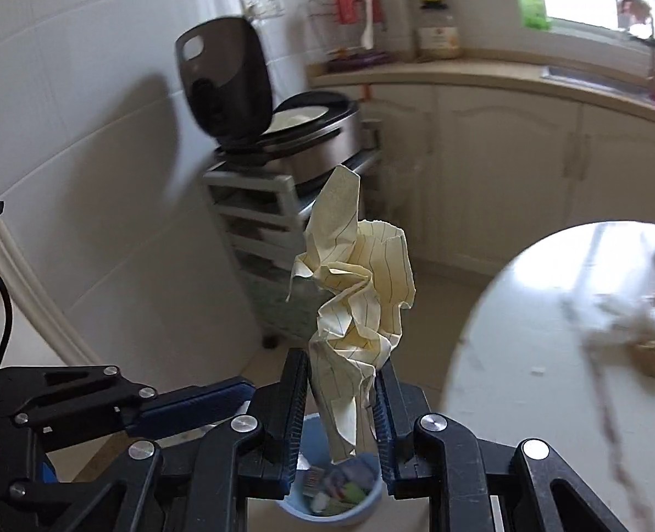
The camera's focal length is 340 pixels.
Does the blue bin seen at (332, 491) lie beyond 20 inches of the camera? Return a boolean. true
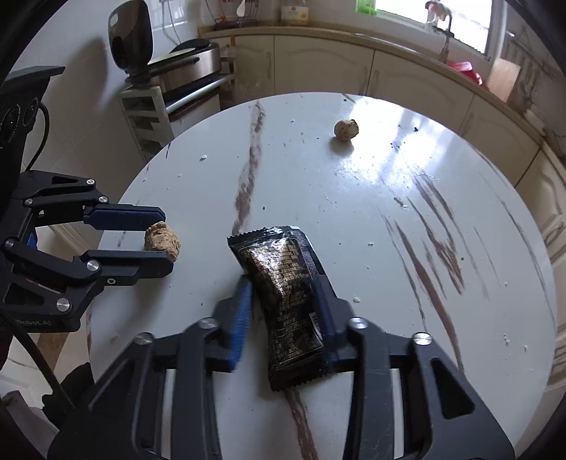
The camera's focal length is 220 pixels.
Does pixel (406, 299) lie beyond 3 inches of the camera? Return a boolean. true
